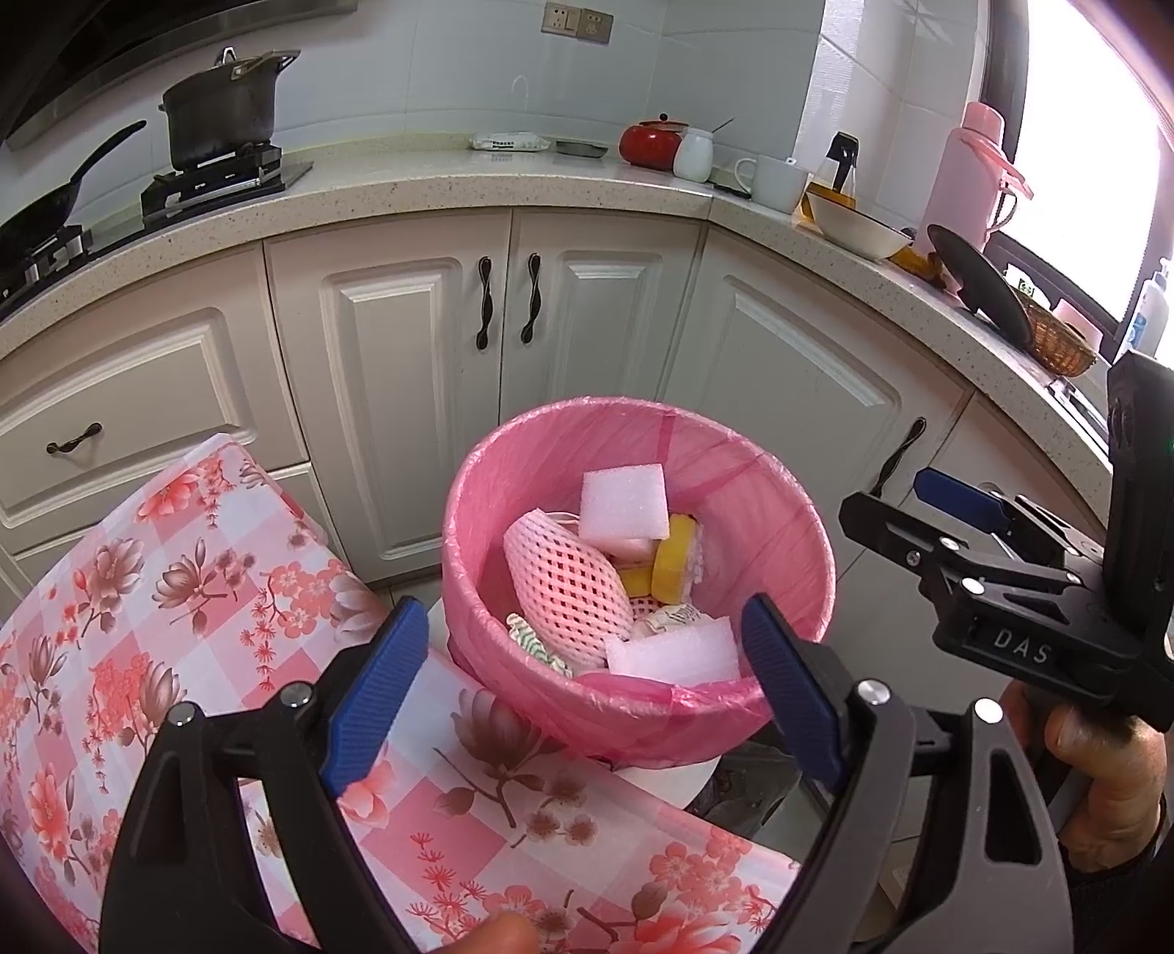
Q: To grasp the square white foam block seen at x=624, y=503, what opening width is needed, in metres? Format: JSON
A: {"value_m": 0.065}
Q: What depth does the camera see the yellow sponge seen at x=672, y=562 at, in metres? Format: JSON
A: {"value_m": 0.337}
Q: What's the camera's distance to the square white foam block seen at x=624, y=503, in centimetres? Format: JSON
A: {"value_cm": 31.0}
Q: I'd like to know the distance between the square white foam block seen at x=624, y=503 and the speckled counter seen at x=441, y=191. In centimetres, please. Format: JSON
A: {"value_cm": 37.1}
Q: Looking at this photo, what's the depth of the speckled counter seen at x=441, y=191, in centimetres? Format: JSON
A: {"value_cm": 38.4}
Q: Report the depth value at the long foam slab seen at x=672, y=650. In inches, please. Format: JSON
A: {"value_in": 10.7}
